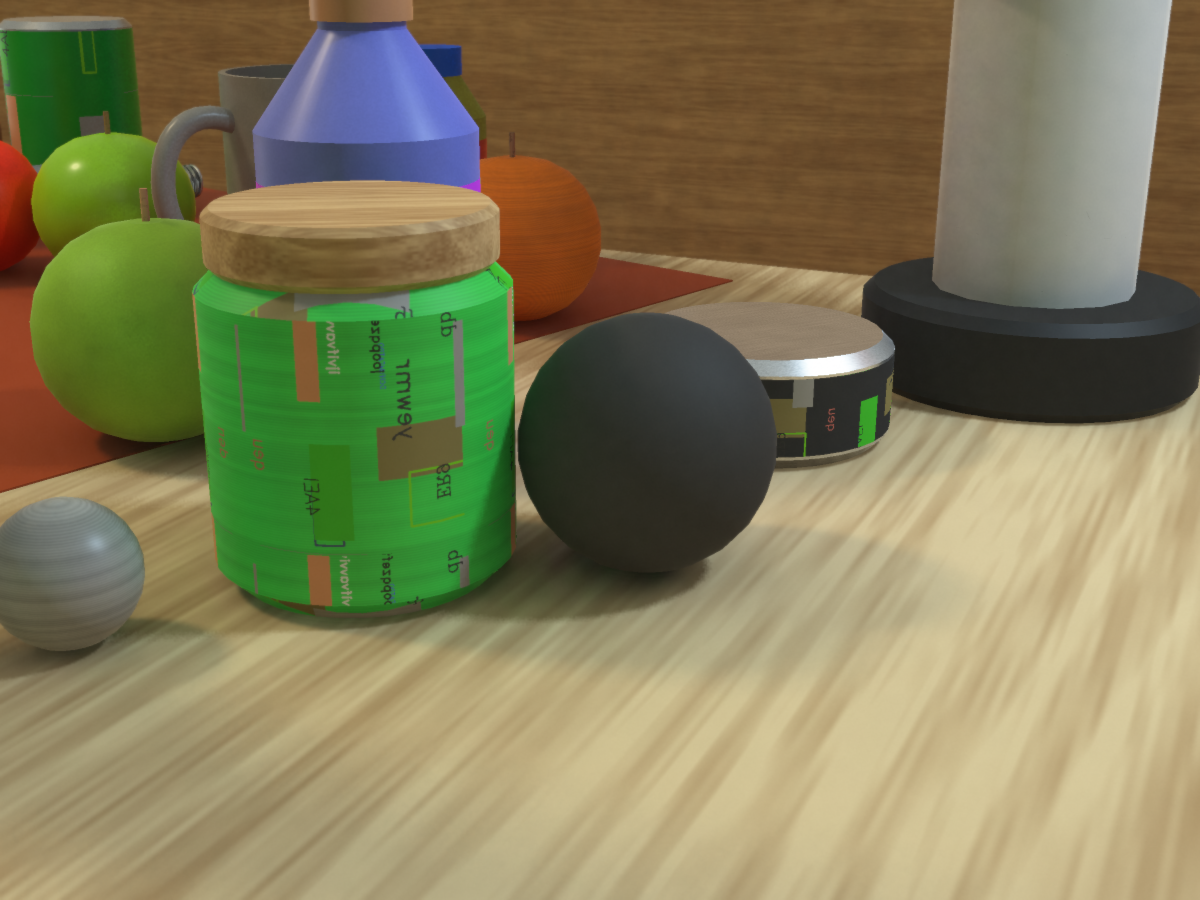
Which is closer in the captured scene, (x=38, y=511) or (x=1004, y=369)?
(x=38, y=511)

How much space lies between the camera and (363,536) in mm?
346

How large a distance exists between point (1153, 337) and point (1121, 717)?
220 millimetres

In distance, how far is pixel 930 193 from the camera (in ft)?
10.78

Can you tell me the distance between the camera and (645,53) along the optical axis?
11.177ft

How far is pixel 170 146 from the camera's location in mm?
619

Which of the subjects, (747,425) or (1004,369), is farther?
(1004,369)

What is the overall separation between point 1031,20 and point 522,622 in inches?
10.95

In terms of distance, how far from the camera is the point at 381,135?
1.361 ft

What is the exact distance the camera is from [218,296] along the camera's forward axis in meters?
0.34

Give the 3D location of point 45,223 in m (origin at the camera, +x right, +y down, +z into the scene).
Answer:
(-0.253, -0.103, 0.675)

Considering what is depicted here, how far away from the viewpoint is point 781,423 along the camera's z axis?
1.485 ft

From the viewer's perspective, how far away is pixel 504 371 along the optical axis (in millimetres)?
361

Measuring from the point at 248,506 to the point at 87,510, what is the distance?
37mm

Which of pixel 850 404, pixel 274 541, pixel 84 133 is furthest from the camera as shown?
pixel 84 133

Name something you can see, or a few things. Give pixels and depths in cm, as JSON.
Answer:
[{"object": "jar", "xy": [357, 394], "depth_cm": 33.4}]

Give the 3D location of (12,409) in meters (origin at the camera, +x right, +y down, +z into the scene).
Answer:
(-0.204, -0.014, 0.513)
